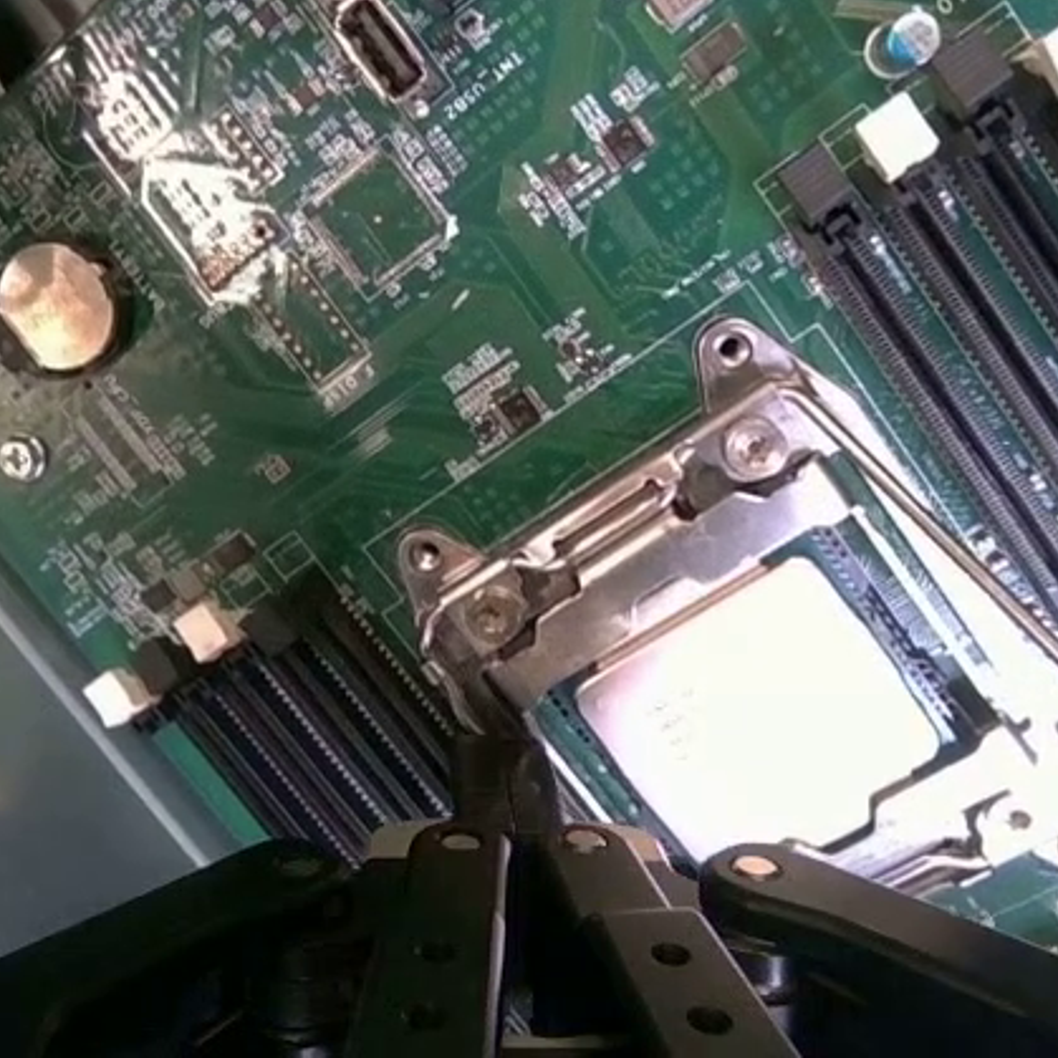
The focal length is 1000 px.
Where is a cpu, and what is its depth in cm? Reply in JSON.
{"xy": [763, 695], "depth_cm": 14.7}
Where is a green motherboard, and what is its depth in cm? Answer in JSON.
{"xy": [377, 225], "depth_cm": 14.8}
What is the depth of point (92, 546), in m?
0.171
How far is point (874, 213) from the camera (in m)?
0.131
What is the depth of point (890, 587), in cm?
14.4
